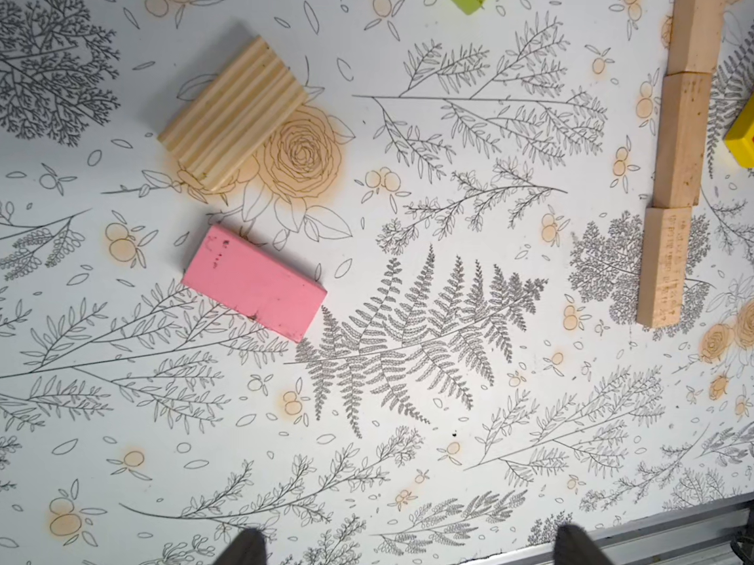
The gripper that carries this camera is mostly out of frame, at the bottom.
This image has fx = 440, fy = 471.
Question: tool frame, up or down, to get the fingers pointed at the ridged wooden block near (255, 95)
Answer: up

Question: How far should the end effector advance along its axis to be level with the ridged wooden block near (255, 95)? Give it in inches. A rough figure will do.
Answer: 6 in

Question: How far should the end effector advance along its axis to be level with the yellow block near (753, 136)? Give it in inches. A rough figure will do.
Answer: 10 in

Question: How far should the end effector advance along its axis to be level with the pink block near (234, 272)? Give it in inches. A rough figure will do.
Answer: 5 in

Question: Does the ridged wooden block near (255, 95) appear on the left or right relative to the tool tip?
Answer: left

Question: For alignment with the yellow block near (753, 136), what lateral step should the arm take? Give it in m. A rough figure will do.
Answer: right by 0.23 m

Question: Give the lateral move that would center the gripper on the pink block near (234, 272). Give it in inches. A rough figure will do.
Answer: left by 3 in

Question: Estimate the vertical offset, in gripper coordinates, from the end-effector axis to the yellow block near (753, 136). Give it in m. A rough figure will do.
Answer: up by 0.04 m

